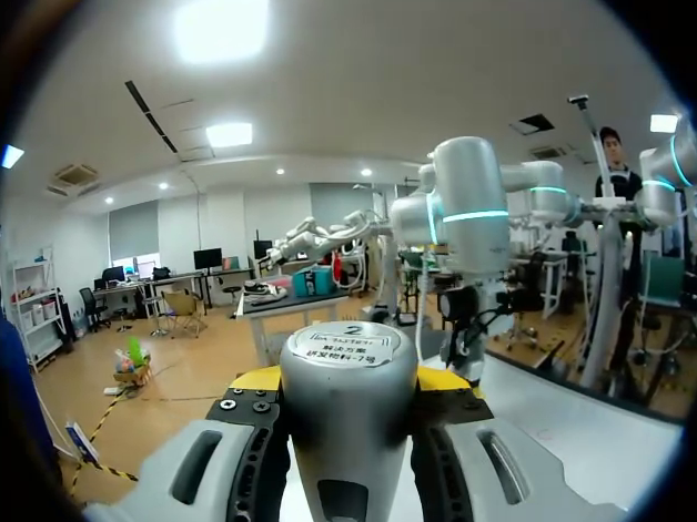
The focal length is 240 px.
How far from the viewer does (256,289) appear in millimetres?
1488

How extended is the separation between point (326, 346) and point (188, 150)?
368.5cm

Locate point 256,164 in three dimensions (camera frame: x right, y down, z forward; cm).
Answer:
(-155.0, -163.8, 352.7)

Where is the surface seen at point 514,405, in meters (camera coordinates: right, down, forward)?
(0.325, 0.282, 0.309)

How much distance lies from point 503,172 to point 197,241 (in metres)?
5.197

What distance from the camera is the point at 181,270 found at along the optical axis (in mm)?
4094

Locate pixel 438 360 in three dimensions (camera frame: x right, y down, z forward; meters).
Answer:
(0.240, 0.265, 0.552)

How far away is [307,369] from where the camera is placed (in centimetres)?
6.7

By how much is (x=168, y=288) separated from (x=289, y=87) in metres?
4.311

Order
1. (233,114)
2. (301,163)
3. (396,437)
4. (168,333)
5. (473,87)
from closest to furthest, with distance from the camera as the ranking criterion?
1. (396,437)
2. (473,87)
3. (233,114)
4. (168,333)
5. (301,163)

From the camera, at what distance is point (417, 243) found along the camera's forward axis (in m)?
0.405

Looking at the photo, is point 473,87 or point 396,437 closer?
point 396,437

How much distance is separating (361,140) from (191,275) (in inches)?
151.73

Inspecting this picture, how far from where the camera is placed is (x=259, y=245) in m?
4.333

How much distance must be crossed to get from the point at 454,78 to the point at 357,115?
1.300 m

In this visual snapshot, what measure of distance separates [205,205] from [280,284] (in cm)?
387.8

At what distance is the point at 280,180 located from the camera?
4590 millimetres

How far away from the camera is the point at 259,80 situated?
155.5 cm

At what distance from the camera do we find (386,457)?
0.065 metres

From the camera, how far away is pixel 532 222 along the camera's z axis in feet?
9.410

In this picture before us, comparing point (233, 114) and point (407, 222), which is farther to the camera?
point (233, 114)

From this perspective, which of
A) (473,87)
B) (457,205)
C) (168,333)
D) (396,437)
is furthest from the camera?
(168,333)

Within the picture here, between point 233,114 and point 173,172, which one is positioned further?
point 173,172
